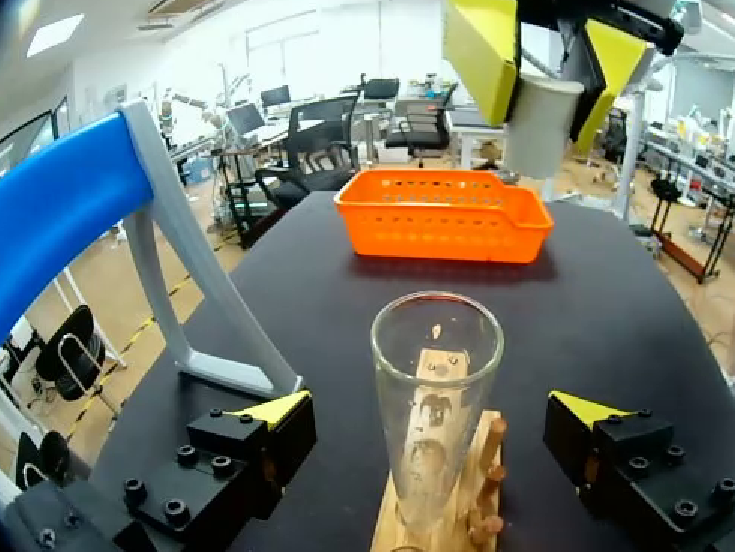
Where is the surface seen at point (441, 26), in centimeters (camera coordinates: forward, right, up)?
(363.3, 90.4, 379.4)

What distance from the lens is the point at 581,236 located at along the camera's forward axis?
1.495 ft

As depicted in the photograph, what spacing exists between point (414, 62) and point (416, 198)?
15.739ft

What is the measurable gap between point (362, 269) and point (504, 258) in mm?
199

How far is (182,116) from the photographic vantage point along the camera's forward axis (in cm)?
366.7

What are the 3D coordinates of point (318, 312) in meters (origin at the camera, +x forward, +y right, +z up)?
(0.384, -0.060, -0.044)

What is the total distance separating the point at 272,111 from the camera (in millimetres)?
4915

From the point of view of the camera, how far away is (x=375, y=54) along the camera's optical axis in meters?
4.191

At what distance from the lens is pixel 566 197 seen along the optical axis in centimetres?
206.4

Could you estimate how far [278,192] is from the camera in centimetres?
168.7

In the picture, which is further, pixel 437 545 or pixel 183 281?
pixel 183 281

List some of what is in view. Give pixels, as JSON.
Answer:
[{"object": "test tube", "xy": [435, 399]}]

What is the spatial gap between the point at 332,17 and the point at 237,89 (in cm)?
253.7

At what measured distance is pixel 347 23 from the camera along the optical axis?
398.7 centimetres

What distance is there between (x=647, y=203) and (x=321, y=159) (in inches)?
123.49

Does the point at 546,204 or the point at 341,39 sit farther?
the point at 341,39

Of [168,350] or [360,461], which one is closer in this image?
[360,461]

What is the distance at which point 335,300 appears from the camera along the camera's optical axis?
1.300 ft
